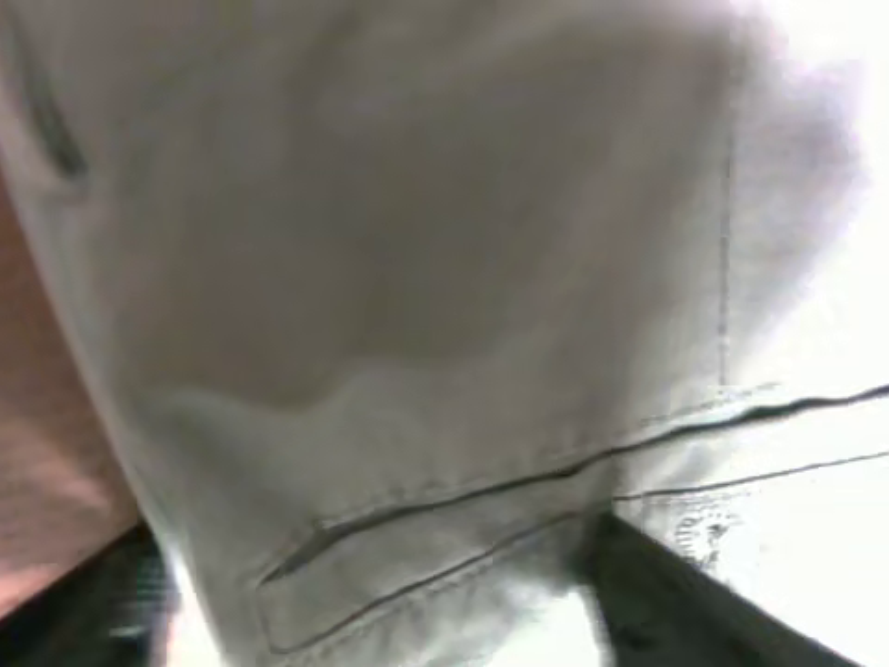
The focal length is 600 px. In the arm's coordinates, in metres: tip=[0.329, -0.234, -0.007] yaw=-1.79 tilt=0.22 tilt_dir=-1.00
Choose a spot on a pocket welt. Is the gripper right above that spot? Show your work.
Pocket welt: pixel (421, 545)
Where the gripper would land: (370, 542)
Offset right in the picture ~ 0.008 m
Offset up in the picture ~ -0.001 m
Picture right, in the arm's axes = (cos(yaw), sin(yaw)) = (cos(-1.79), sin(-1.79)) = (-0.217, -0.976)
Picture up, in the arm's axes = (-sin(yaw), cos(yaw)) = (0.976, -0.217)
Move = offset right * picture right + offset up * picture up = 0.008 * (-0.217, -0.976) + (-0.001) * (0.976, -0.217) = (-0.003, -0.008) m
New position = tip + move = (0.329, -0.234) + (-0.003, -0.008) = (0.326, -0.242) m
Distance to move = sqrt((-0.003)**2 + (-0.008)**2) = 0.009 m
Lined up (within 0.02 m)? 0.009 < 0.02, so yes
